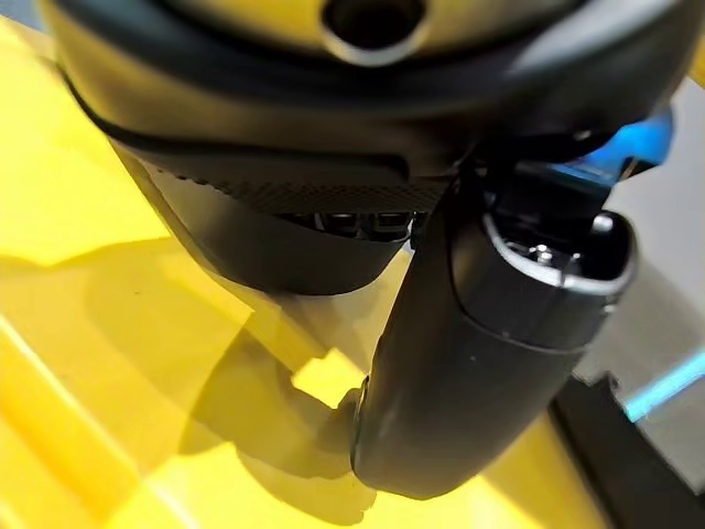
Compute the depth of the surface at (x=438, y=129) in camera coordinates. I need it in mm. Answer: Approximately 48 mm.
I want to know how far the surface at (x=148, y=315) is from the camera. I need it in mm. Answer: Approximately 98 mm.
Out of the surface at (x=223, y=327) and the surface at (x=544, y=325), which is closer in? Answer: The surface at (x=544, y=325).
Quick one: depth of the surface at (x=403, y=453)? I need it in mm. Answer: Approximately 76 mm.
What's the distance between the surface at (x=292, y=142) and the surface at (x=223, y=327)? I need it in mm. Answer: Approximately 74 mm.
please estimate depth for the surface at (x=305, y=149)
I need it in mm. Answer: Approximately 53 mm.
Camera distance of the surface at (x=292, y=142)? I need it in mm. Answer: Approximately 52 mm.
